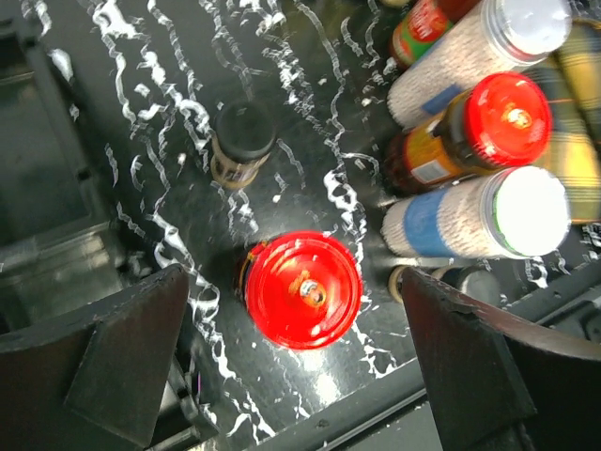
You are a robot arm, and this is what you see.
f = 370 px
How far is the plaid cloth at (x=570, y=155) in front of your fingers, counting only the direction they point?
A. 38 centimetres B. 23 centimetres

B. 23 centimetres

How big is the gap between the gripper tips and the red-lidded jar at (x=299, y=282)? Roughly is fine.

5 centimetres

Q: lateral offset of the plaid cloth at (x=570, y=155) from the end effector's fingertips.
A. left 29 centimetres B. right 29 centimetres

B. right 29 centimetres

